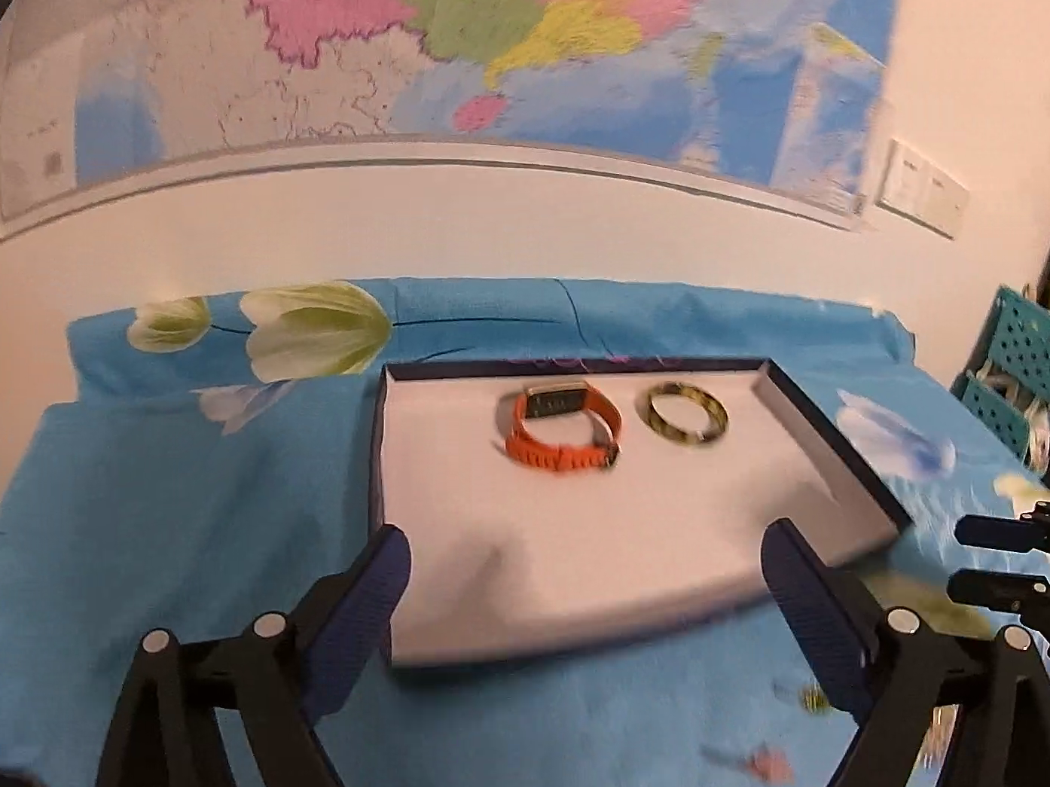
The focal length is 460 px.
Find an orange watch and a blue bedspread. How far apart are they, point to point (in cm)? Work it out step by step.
Orange watch: at (552, 400), depth: about 29.0 cm
Blue bedspread: at (473, 774), depth: about 12.5 cm
Offset in the image plane: about 13.9 cm
Depth offset = 29.0 - 12.5 = 16.5 cm
Straight-line distance = sqrt(offset in the image plane^2 + depth offset^2) = sqrt(13.9^2 + 16.5^2) = 21.6 cm
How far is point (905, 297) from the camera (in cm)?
56.4
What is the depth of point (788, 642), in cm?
19.2
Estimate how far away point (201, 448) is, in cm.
20.8
